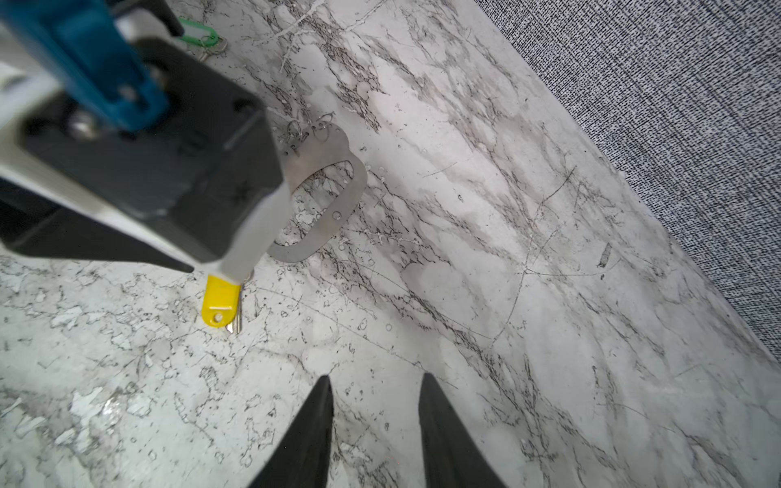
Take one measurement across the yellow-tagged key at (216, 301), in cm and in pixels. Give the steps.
True size ≈ 2.3 cm
Opposite edges: (203, 299), (237, 306)
Apparent size = sqrt((237 - 203)^2 + (306 - 299)^2) = 35 px
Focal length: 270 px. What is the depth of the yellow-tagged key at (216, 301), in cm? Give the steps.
Depth = focal length * true size / apparent size = 270 * 2.3 / 35 = 17.7 cm
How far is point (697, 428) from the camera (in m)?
0.294
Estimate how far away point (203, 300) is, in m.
0.192
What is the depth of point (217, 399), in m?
0.179
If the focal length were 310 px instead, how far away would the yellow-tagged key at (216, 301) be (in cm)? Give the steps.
Depth = focal length * true size / apparent size = 310 * 2.3 / 35 = 20.4 cm
